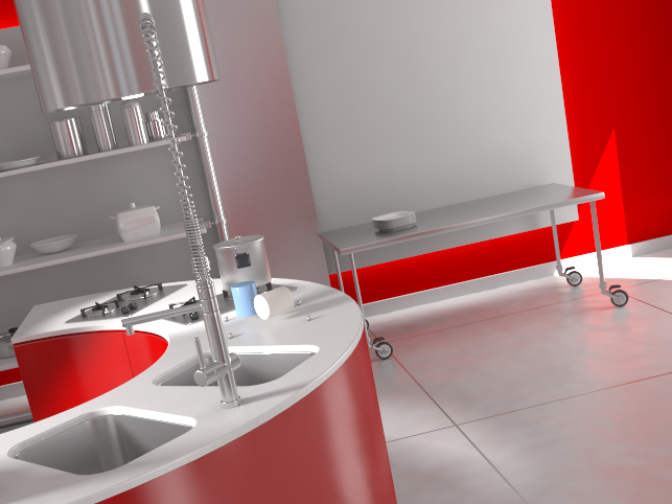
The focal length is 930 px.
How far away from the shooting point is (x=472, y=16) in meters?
5.78

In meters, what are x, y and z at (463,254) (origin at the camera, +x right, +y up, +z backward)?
(0.87, -0.02, -6.31)

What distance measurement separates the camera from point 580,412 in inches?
157

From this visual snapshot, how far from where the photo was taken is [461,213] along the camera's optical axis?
547 centimetres

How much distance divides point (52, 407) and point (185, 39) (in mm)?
1449

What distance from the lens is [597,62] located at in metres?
6.27

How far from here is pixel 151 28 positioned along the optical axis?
82.8 inches

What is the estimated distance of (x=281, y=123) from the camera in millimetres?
5603

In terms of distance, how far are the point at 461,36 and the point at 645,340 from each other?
2.21 metres

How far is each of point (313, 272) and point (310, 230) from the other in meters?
0.26

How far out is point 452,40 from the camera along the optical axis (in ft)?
19.0

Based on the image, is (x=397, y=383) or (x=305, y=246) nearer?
(x=397, y=383)

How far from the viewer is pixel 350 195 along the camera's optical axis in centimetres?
581

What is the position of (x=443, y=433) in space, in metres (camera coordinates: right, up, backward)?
(0.47, -0.80, -4.04)

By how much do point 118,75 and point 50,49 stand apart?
0.82 feet

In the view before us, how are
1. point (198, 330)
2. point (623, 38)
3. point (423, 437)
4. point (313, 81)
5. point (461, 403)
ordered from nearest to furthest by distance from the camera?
point (198, 330) → point (423, 437) → point (461, 403) → point (313, 81) → point (623, 38)

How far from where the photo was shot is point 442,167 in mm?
5887

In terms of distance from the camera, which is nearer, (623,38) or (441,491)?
(441,491)

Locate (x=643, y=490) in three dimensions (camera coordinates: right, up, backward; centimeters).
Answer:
(107, -83, -321)

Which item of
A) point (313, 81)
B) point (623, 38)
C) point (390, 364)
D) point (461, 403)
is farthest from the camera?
point (623, 38)

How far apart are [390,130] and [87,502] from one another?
426 centimetres

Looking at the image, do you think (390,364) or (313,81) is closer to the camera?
(390,364)

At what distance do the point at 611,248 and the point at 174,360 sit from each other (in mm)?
4516
